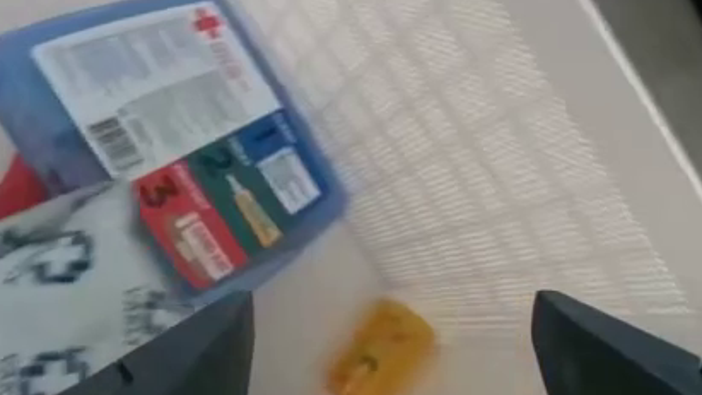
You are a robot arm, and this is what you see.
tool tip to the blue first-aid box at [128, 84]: 20.8 centimetres
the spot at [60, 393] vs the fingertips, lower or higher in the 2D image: lower
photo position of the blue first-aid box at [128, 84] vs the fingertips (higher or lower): higher
